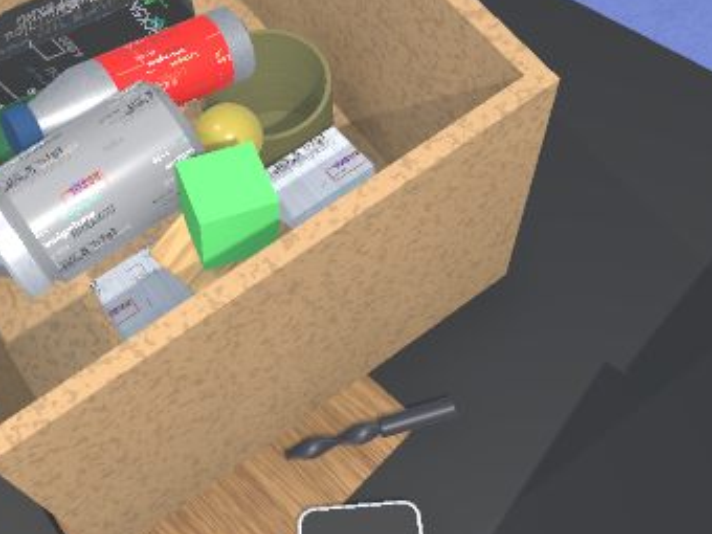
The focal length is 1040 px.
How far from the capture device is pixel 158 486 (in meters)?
0.56

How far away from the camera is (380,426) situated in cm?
62.8

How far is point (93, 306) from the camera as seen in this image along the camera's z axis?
0.67m

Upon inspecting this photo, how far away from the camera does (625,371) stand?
65.5 cm
